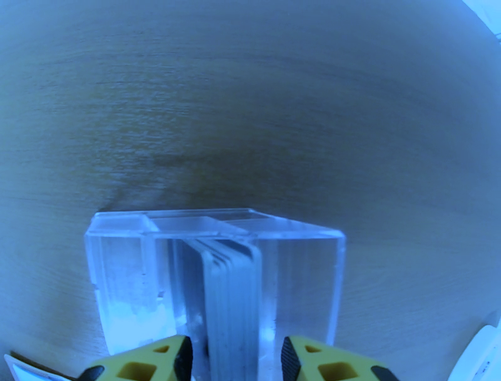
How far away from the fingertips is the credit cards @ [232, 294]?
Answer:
2.8 centimetres
